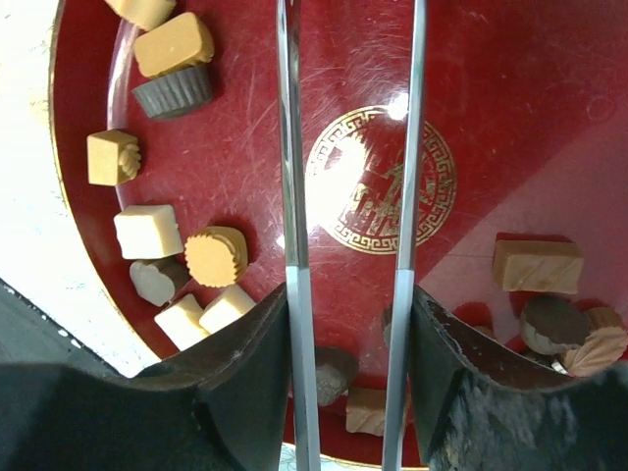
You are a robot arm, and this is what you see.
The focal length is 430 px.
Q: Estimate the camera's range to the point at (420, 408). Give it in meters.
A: It's about 0.10 m away.
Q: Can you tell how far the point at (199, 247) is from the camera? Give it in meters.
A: Depth: 0.21 m.
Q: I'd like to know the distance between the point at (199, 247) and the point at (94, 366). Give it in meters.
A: Somewhere around 0.14 m.
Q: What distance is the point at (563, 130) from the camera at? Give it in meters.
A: 0.17 m or so.
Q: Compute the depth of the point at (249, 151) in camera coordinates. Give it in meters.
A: 0.21 m, roughly.
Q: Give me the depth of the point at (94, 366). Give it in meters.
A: That's 0.29 m.
